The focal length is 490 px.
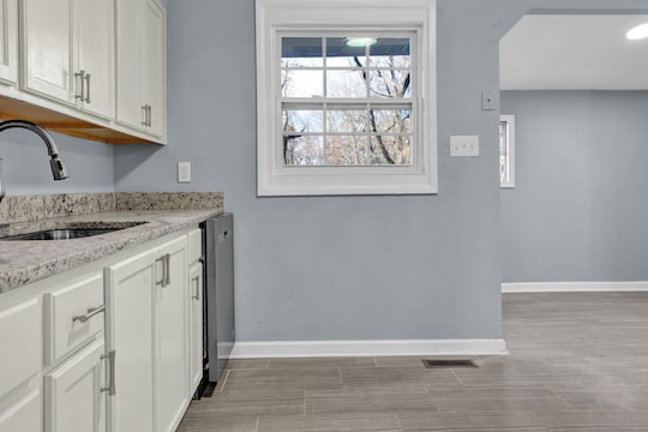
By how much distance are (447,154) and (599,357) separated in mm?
1446

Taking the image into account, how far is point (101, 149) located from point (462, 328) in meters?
2.33

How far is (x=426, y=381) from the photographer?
2.52 metres

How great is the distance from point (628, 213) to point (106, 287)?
16.3ft

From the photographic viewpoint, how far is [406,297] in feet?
9.63

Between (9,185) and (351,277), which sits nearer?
(9,185)

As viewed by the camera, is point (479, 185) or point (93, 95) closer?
point (93, 95)

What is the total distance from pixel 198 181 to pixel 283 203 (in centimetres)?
52

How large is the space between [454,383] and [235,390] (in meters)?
1.08

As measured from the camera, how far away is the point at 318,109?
299cm

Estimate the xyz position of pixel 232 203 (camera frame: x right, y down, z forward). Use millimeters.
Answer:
(-543, -76, 2905)

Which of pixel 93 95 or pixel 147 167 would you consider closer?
pixel 93 95

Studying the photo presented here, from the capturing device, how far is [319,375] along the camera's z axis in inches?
103

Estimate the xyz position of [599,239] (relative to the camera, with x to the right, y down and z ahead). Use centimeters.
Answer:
(265, 22, 474)

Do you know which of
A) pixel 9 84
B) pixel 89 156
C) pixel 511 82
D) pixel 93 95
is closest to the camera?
pixel 9 84

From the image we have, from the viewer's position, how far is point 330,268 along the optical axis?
2929 millimetres

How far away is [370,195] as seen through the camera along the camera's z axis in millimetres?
2902

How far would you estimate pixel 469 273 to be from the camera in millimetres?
2936

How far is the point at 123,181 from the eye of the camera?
290 centimetres

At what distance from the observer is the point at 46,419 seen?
91 centimetres

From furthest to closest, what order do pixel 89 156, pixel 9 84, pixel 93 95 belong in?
pixel 89 156
pixel 93 95
pixel 9 84

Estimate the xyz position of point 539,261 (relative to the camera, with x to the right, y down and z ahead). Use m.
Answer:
(2.08, 0.43, 4.75)

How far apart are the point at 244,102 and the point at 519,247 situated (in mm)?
3167
